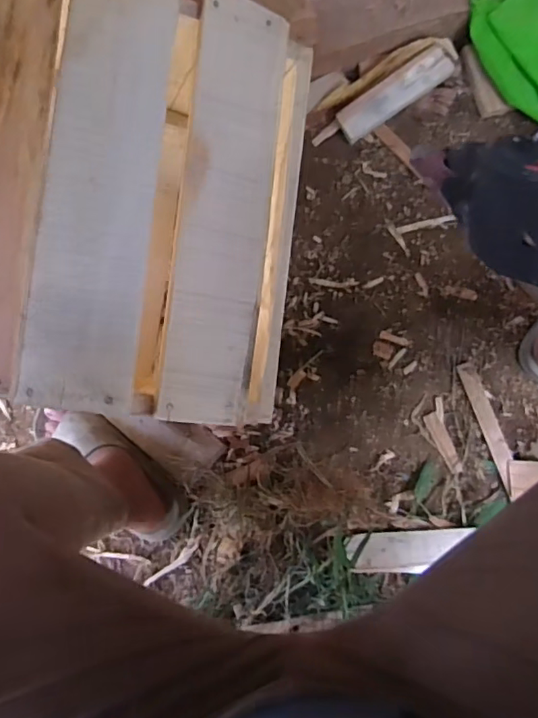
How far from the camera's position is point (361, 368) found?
33.76 inches

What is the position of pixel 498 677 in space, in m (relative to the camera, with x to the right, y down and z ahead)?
(0.170, 0.236, 0.402)

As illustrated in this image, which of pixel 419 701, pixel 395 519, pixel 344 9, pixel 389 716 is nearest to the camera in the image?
pixel 389 716

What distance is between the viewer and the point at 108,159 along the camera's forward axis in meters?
0.450

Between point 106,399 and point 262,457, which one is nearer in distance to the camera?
point 106,399

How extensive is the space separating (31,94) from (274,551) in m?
0.646

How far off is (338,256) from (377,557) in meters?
0.468

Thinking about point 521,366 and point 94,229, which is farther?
point 521,366

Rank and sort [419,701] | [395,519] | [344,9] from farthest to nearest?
1. [344,9]
2. [395,519]
3. [419,701]

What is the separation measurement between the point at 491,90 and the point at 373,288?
37.4cm

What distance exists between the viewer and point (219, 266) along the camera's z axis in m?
0.476

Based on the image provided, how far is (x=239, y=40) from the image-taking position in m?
0.499

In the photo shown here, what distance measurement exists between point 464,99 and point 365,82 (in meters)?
0.167

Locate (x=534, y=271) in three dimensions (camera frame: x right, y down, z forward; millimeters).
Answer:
(172, -57, 350)

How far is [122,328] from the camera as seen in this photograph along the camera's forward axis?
44.5 centimetres

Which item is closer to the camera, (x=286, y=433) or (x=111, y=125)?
(x=111, y=125)

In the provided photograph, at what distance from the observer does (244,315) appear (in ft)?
1.595

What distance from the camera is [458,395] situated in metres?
0.842

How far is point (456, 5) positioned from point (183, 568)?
3.201ft

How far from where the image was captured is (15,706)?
38.3 centimetres

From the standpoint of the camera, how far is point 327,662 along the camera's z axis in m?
0.460

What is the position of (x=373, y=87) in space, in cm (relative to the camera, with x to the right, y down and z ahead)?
(17.1, -44.2, 88.1)

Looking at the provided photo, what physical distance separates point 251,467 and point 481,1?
81.3 centimetres
